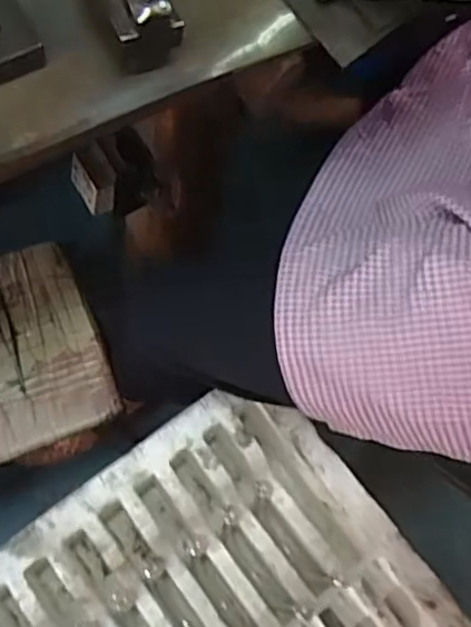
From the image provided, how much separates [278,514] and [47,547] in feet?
0.638

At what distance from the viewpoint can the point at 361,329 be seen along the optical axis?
49.8cm

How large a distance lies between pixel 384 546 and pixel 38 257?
47.3 cm

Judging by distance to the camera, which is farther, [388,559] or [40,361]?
[40,361]

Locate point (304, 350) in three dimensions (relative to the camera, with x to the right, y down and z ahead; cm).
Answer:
(4.8, 2.6, 50.8)

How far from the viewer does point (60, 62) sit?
40.9 cm

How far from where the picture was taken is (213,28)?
439mm

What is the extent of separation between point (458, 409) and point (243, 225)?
15.55 inches

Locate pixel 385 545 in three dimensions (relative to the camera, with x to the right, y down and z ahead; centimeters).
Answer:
(11.4, 17.8, 56.4)

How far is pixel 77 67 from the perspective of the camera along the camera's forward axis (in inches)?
16.11

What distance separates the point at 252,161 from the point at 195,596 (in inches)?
18.26

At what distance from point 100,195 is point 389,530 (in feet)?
1.367

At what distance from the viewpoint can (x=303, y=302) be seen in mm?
505

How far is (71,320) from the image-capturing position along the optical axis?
772mm

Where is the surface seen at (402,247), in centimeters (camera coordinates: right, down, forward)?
(11.8, -4.8, 51.2)

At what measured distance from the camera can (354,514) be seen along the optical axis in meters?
0.572

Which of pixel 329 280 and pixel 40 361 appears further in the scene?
pixel 40 361

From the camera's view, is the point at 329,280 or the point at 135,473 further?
the point at 135,473

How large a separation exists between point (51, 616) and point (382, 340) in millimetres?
320

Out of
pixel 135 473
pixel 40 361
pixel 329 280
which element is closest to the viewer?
pixel 329 280

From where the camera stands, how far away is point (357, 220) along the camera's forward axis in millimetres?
562

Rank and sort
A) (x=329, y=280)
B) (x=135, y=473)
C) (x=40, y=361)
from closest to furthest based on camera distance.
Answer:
(x=329, y=280) → (x=135, y=473) → (x=40, y=361)

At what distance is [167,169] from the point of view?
2.387 feet
